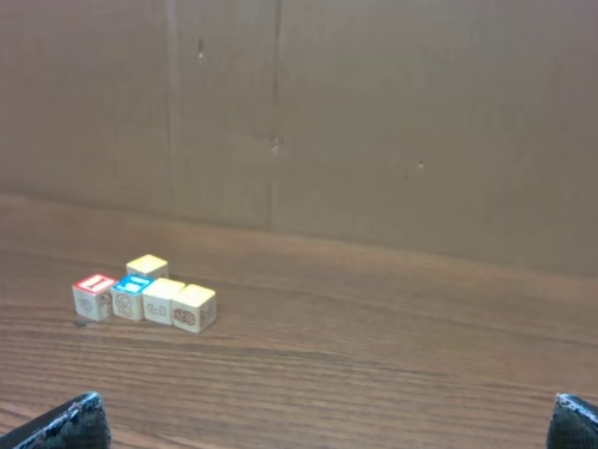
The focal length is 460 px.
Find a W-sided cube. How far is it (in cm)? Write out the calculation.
Position in the image: (93, 297)
Opposite edges: (90, 318), (96, 273)
Size in the image = √((96 − 90)² + (318 − 273)²) = 45 px
True size ≈ 4.2 cm
Distance = focal length × true size ÷ size in the image = 460 × 4.2 ÷ 45 = 42.9 cm
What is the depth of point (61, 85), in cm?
62.3
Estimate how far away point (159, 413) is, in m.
0.333
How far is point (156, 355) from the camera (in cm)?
38.9
